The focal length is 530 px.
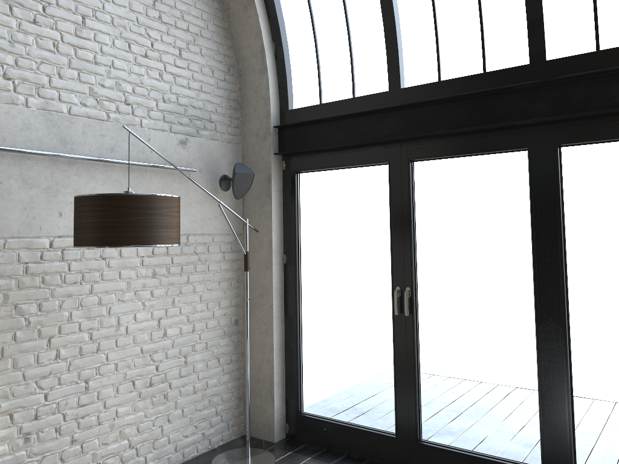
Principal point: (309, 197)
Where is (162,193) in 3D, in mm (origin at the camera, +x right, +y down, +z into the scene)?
(-1106, -32, 4035)

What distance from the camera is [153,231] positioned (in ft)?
9.03

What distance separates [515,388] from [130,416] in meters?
4.09

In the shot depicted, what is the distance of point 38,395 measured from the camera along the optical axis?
3216 mm

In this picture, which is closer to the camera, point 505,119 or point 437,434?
point 505,119

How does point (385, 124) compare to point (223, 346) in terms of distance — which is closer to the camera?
point (385, 124)

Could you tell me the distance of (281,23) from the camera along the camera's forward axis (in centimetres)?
460

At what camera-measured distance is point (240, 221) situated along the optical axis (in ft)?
15.4

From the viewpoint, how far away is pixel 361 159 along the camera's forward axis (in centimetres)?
417

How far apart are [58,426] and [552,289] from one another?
3169 millimetres

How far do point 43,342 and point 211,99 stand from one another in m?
2.25

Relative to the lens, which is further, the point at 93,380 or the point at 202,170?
the point at 202,170

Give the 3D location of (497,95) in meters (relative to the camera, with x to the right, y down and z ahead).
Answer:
(1.24, -0.67, 3.53)

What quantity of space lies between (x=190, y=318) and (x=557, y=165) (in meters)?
2.85

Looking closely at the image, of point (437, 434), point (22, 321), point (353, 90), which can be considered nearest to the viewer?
point (22, 321)

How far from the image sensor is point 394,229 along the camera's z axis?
3.98m

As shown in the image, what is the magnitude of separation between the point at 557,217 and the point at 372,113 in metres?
1.52

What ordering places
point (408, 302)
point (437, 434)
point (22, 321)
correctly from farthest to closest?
point (437, 434) > point (408, 302) > point (22, 321)

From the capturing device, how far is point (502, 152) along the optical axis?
11.7 ft

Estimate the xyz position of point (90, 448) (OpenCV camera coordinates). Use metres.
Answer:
(-1.42, 1.63, 3.46)

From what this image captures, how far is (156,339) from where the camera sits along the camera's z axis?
391cm

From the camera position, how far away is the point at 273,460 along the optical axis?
4.01m

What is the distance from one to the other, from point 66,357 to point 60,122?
1.49 metres
